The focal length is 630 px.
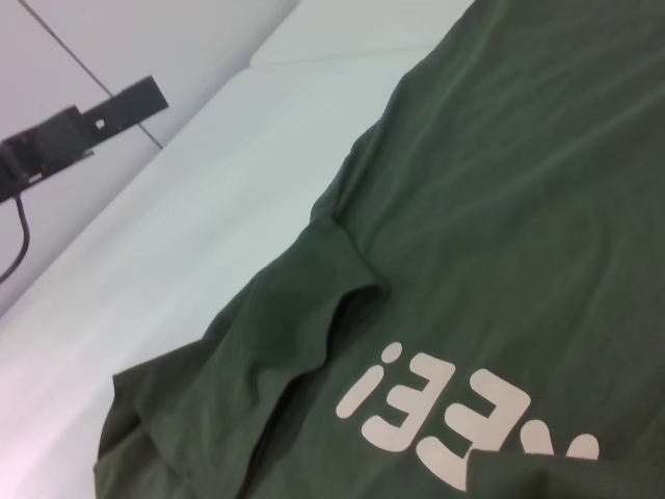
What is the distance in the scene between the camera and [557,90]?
16.47 inches

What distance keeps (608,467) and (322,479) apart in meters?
0.137

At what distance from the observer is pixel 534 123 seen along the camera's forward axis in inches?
16.09

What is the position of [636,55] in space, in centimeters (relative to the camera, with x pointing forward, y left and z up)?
(39.7, -18.6, 12.3)

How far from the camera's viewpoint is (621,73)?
39.3cm

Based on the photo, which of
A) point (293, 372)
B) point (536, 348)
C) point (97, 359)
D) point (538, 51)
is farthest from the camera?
point (97, 359)

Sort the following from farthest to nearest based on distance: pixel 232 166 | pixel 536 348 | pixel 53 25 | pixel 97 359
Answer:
pixel 53 25
pixel 232 166
pixel 97 359
pixel 536 348

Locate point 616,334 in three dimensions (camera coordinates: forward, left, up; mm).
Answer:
(276, -121, -35)

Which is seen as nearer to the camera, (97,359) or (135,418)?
(135,418)

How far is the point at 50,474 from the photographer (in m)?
0.466

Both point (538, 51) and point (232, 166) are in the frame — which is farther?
point (232, 166)

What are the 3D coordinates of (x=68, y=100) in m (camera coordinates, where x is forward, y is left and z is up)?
(0.795, 0.338, 0.191)

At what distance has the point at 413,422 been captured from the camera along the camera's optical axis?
30.4 cm

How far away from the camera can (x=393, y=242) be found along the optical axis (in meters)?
0.407

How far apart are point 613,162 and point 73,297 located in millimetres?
552

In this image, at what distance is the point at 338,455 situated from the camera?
12.39 inches

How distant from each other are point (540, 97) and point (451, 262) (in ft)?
0.470

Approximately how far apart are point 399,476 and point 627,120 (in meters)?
0.235

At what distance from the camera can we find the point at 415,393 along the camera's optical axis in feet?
1.035

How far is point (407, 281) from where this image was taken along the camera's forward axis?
37.4 cm

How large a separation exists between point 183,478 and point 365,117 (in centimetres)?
34.0

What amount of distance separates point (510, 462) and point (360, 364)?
0.120 m

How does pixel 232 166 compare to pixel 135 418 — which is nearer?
pixel 135 418
